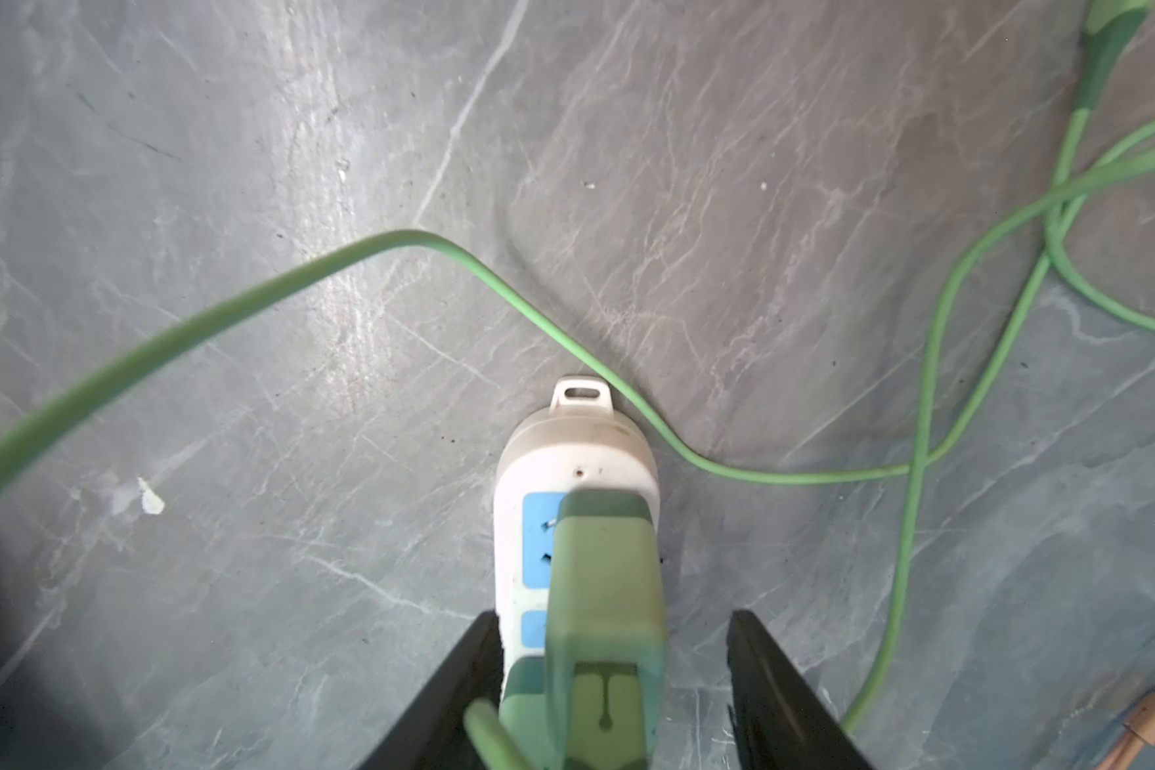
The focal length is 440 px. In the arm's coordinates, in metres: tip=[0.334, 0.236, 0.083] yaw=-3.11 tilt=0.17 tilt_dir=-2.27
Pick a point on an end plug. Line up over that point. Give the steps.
End plug: at (607, 579)
Spot straight below the gripper: (619, 633)
Offset right in the image: about -0.001 m
Offset up in the image: about 0.003 m
Image right, in the arm's axes = (cos(yaw), sin(yaw)) = (cos(-3.11), sin(-3.11)) = (-1.000, -0.032)
Image up, in the arm's axes = (-sin(yaw), cos(yaw)) = (0.032, -1.000)
Move = offset right * image right + offset up * image up = -0.001 * (-1.000, -0.032) + 0.003 * (0.032, -1.000) = (0.001, -0.003) m
Goal = tip + move = (0.334, 0.236) + (0.001, -0.003) = (0.335, 0.233) m
Length of the move = sqrt(0.001^2 + (-0.003)^2) = 0.003 m
Lined up before moving (within 0.02 m)? 0.003 < 0.02, so yes
